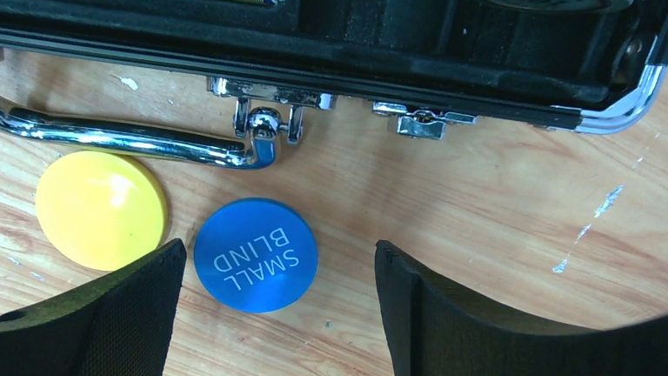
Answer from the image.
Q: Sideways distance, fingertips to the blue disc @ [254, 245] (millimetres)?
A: 11 mm left.
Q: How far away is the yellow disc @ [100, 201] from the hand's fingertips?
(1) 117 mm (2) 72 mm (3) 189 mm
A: 2
